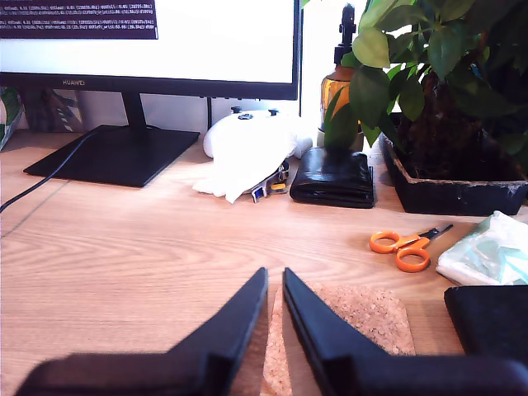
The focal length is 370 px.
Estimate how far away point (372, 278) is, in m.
0.321
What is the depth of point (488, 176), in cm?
43.5
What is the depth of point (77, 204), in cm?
44.0
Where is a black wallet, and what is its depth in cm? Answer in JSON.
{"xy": [332, 177], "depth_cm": 42.8}
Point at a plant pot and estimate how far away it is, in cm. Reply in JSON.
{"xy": [422, 195], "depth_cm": 39.0}
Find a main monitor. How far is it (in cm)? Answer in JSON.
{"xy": [215, 49], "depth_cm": 40.1}
